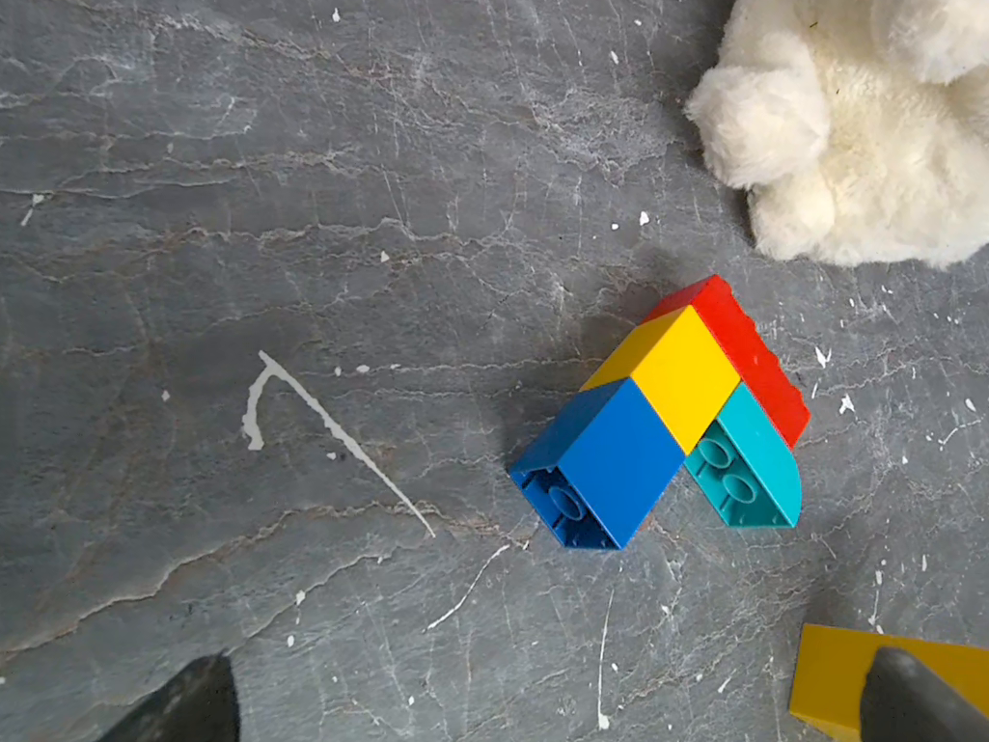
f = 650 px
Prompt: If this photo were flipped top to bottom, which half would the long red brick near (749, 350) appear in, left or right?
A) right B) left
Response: A

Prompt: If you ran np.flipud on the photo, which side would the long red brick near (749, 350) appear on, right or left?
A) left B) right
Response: B

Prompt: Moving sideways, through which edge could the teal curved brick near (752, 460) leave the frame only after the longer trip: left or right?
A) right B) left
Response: B

